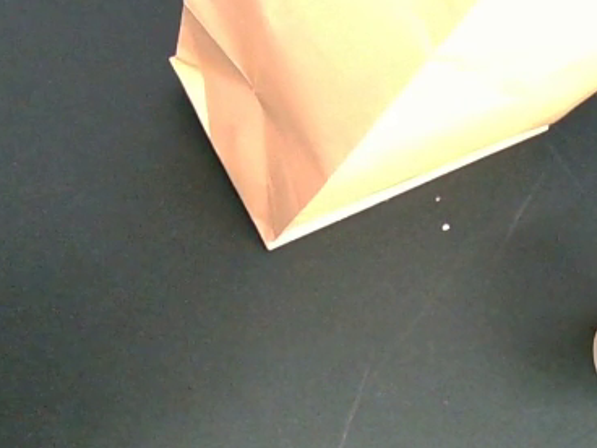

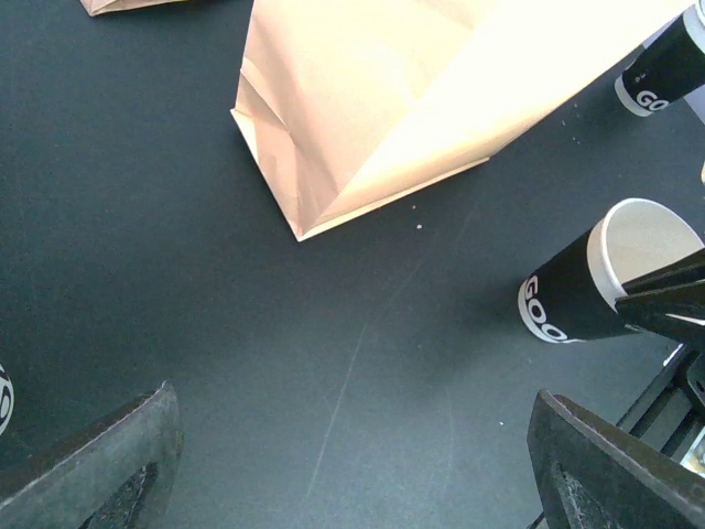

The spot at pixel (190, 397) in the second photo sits 0.253 meters from the camera.
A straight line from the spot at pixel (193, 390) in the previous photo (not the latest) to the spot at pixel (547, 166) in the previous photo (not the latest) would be 0.257 meters long.
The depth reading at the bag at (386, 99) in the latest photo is 0.178 meters.
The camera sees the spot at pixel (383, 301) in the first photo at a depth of 0.320 meters.
